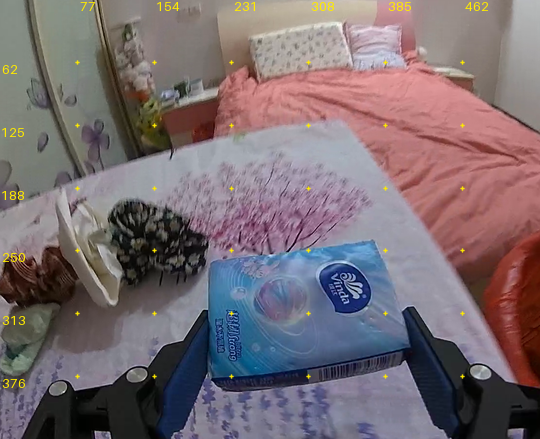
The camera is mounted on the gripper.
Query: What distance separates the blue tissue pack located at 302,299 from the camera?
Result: Maybe 10.5 cm.
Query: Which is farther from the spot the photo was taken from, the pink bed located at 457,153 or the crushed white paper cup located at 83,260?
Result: I think the pink bed.
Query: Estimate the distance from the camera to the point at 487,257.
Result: Depth: 53.6 cm.
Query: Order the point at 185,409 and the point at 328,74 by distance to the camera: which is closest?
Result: That would be the point at 185,409.
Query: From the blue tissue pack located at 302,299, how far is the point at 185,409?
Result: It's about 5.6 cm.
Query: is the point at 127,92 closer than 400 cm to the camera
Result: Yep
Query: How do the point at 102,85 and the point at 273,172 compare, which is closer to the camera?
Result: The point at 273,172 is nearer the lens.
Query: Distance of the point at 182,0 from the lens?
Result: 172.8 cm or so.
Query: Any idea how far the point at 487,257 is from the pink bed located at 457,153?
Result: Approximately 47.8 cm.
